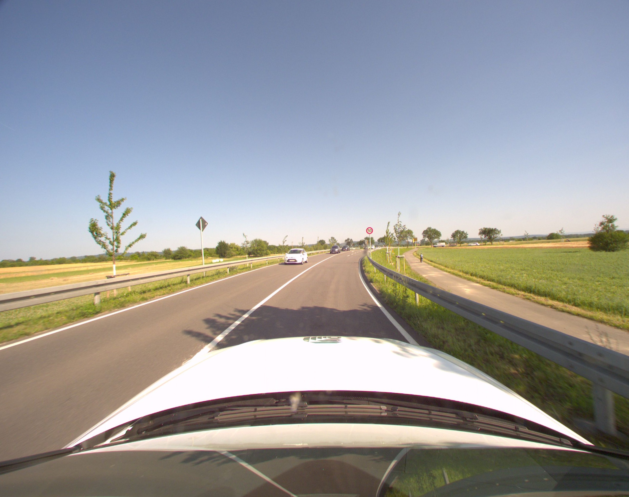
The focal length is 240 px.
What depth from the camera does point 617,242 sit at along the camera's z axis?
39.2m

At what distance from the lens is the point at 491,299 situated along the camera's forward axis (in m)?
13.1

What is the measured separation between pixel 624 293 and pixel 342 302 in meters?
15.6

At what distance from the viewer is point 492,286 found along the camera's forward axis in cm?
1629

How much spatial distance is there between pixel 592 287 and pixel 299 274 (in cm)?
1644

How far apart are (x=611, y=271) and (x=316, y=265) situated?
21.2 meters

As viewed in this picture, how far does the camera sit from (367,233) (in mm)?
22406

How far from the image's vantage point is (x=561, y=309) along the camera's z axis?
10647 millimetres

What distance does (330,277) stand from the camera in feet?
38.7

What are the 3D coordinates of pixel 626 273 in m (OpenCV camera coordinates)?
(21.22, 1.80, 16.23)

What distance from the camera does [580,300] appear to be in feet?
36.9

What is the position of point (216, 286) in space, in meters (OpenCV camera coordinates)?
(-4.04, 1.55, 9.31)

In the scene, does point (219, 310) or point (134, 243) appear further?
point (134, 243)

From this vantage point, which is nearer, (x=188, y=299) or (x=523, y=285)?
(x=188, y=299)

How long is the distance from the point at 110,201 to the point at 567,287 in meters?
23.2

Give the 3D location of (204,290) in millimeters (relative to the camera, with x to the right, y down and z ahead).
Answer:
(-4151, 1557, 8575)

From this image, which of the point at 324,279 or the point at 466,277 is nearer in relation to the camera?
the point at 324,279

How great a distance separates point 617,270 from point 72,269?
115582 mm

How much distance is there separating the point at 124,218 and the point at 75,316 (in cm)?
612

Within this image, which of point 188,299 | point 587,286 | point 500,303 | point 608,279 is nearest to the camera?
point 188,299

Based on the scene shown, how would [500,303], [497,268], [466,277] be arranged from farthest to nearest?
[497,268] → [466,277] → [500,303]

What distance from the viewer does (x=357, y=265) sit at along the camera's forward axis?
61.9 ft

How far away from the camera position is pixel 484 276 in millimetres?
20336
